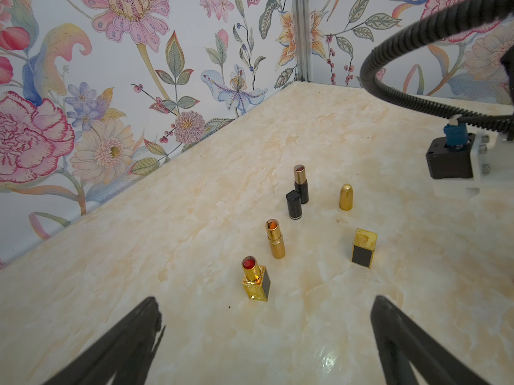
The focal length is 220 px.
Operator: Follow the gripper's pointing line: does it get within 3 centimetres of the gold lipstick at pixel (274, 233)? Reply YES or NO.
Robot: NO
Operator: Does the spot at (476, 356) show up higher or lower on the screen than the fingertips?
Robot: lower
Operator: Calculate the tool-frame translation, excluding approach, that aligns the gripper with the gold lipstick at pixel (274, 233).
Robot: 1.0 centimetres right, 8.0 centimetres down
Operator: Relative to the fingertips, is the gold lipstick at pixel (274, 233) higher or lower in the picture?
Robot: higher
